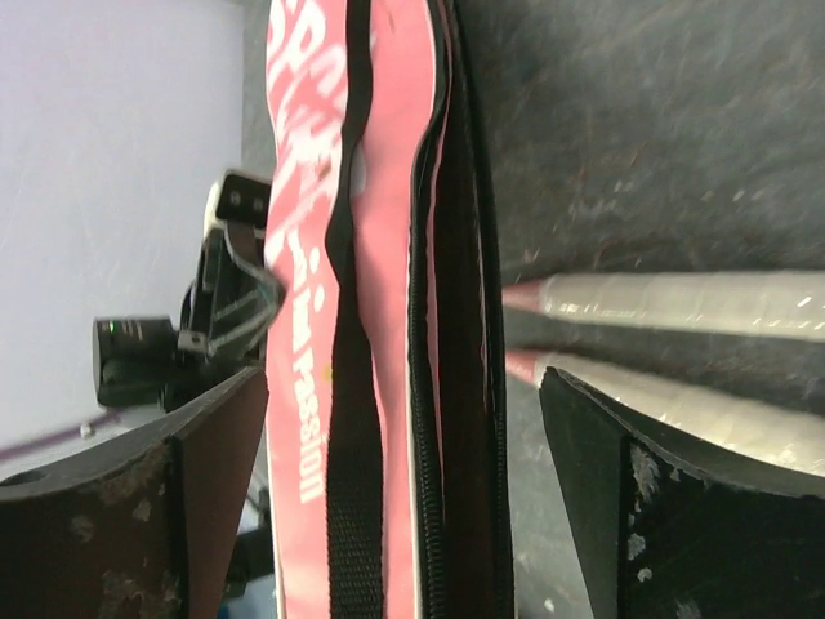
Compute the distance along the gripper's forward axis from the finger tips to the pink fabric near column 293, row 263. Answer in centimeters. Answer: 12.0 cm
Give me the side offset to the pink fabric near column 293, row 263, measured from the fingertips. Answer in centimeters. Answer: Left: 6.2 cm
Need the left-right offset of the black strap near column 344, row 544 wrt the fingertips. Answer in centimeters. Answer: Left: 1.9 cm
